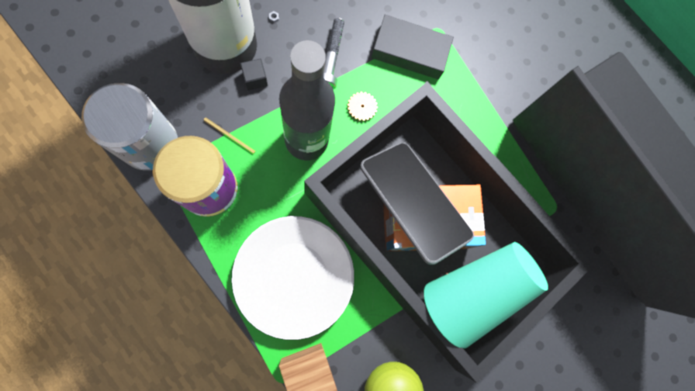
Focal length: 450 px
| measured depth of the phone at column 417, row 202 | 21.0 inches |
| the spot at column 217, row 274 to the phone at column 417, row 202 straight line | 10.5 inches |
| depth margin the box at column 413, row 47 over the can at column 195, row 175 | 5.7 inches |
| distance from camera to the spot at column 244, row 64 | 23.5 inches |
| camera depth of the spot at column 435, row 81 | 25.5 inches |
